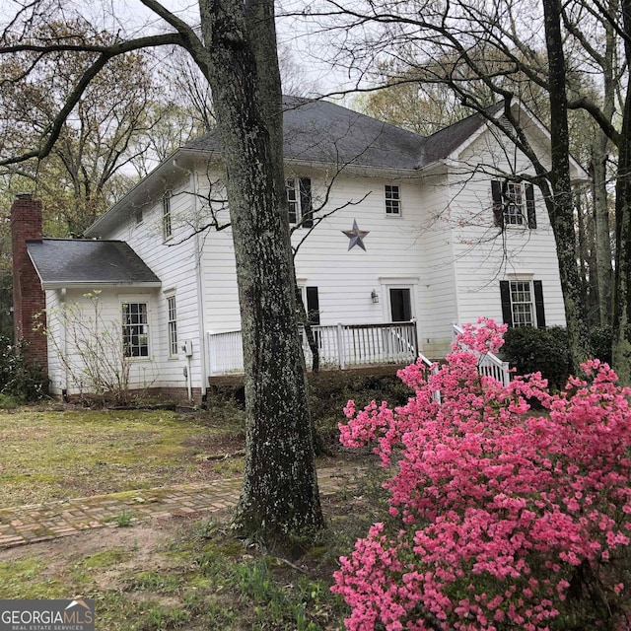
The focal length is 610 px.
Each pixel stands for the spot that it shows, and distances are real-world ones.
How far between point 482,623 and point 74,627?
2102 millimetres

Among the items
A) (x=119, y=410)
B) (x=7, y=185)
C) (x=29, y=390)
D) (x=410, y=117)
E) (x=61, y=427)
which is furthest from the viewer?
(x=7, y=185)

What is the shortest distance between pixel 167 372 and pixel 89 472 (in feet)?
29.6

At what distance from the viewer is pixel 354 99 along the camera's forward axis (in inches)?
990

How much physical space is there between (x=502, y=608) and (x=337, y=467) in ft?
16.3

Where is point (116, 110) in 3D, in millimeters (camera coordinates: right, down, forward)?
(-8008, -8246, 24656)

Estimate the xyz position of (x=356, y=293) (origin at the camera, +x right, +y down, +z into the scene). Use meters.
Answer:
(1.05, -0.57, 15.75)

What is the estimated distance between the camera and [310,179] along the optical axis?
15320 mm

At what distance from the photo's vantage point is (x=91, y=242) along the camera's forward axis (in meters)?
18.3

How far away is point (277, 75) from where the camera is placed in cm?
671

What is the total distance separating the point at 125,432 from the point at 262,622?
28.4 feet

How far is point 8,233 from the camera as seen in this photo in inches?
1076

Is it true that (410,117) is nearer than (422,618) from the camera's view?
No

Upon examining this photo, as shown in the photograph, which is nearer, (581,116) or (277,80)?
(277,80)

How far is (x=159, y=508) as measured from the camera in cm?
548

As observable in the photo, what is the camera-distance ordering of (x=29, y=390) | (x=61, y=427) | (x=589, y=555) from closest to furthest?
(x=589, y=555) → (x=61, y=427) → (x=29, y=390)

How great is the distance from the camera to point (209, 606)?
3348mm

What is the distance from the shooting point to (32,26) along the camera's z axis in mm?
6727

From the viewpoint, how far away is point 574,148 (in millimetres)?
19359

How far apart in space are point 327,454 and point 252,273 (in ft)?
14.4

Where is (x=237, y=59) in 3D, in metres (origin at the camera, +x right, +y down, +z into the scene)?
(-0.58, -1.90, 4.55)

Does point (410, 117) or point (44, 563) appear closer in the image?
point (44, 563)

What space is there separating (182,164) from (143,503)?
32.9ft
